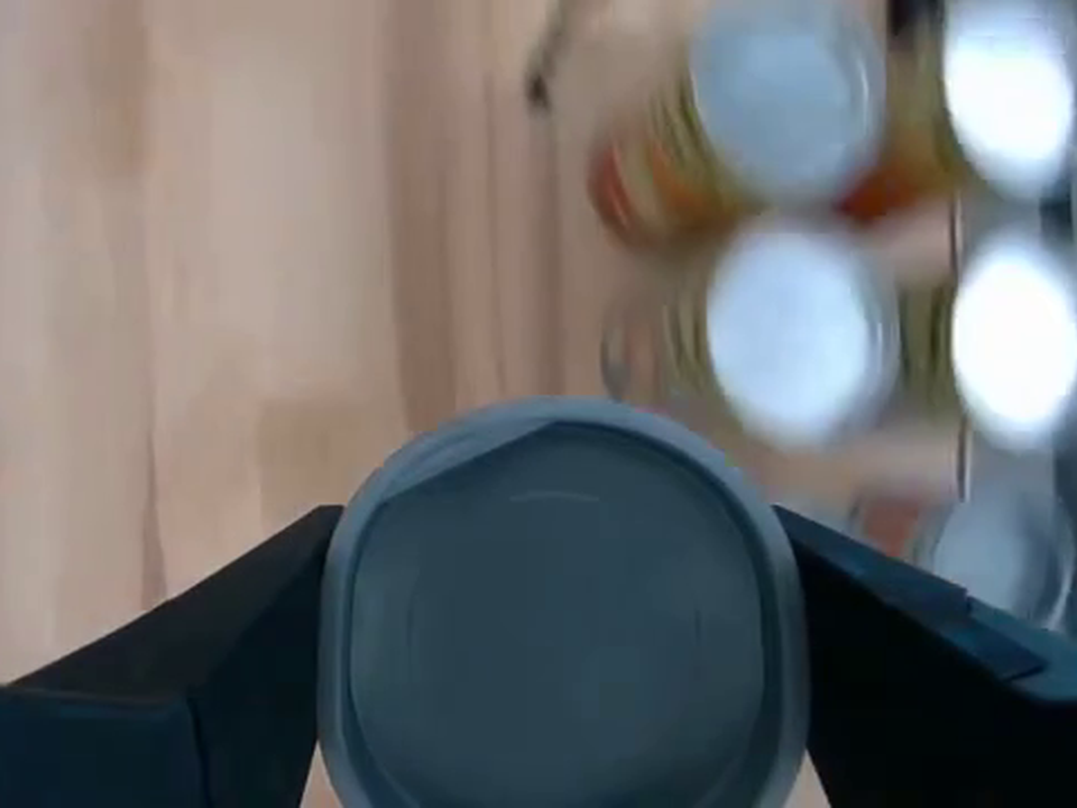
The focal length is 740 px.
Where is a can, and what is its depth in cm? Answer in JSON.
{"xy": [752, 135], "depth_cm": 23.1}
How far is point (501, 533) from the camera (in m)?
0.091
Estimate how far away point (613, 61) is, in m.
0.374
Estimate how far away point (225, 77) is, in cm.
34.1
